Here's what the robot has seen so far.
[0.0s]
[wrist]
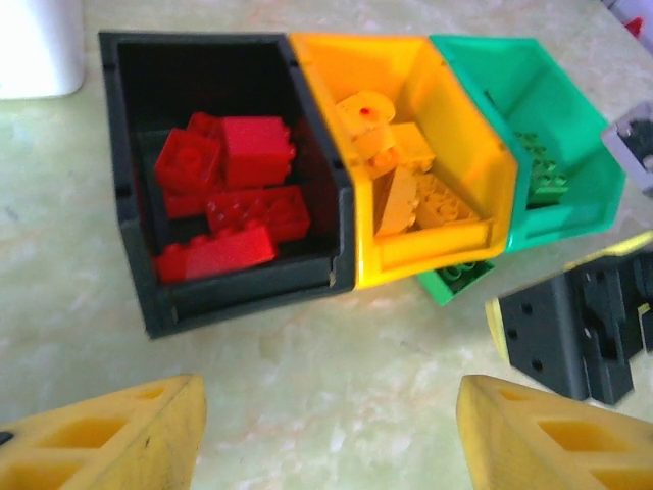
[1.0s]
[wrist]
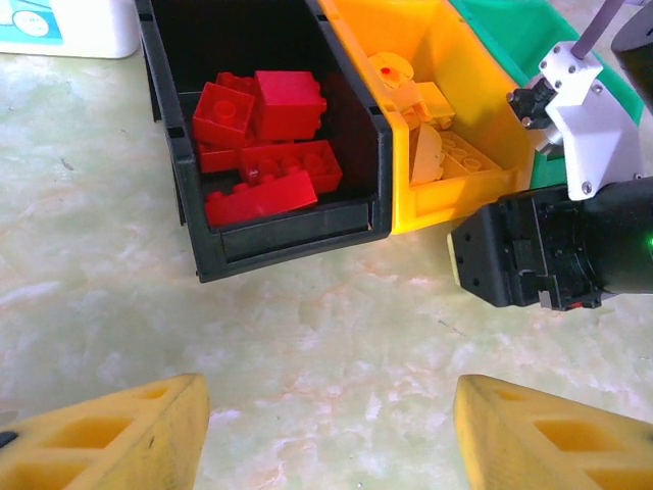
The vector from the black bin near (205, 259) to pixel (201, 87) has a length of 15 centimeters.
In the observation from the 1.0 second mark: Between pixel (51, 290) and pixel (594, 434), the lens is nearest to pixel (594, 434).
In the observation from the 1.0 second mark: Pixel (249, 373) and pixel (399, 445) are 9 centimeters apart.
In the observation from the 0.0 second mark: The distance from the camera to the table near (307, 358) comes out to 25 centimeters.
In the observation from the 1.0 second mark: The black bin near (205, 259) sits 20 centimeters from the camera.
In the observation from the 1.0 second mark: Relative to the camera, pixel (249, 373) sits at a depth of 22 centimeters.
